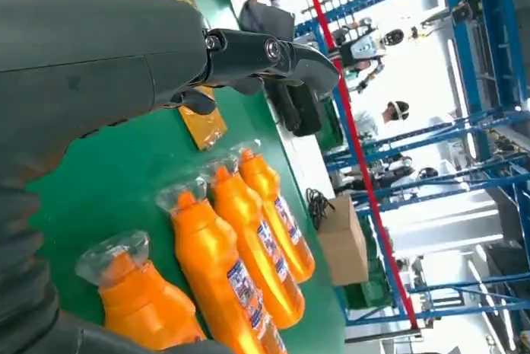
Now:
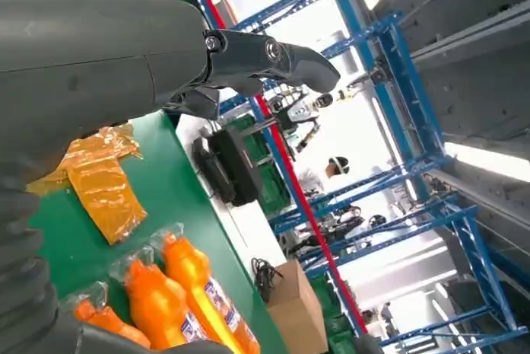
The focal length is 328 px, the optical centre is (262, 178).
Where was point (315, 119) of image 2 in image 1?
[380, 57]
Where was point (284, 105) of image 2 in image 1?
[347, 40]
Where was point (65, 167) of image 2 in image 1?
hidden
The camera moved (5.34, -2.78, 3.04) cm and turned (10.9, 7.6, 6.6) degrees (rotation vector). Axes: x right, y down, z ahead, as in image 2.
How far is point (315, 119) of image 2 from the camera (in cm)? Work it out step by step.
Same point in image 1: (380, 57)
Lens distortion: small
Without the rotation = (380, 57) rotated by (-10.9, -7.6, -6.6) degrees = (318, 118)
Parallax in x = 318 - 315 = 3 px, too small to triangulate
Depth by eye ≈ 399.7 cm
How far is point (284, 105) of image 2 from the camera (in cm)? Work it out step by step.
Same point in image 1: (347, 40)
Lens distortion: small
Without the rotation = (347, 40) rotated by (-10.9, -7.6, -6.6) degrees = (287, 105)
Parallax in x = 287 - 284 = 3 px, too small to triangulate
Depth by eye ≈ 405.6 cm
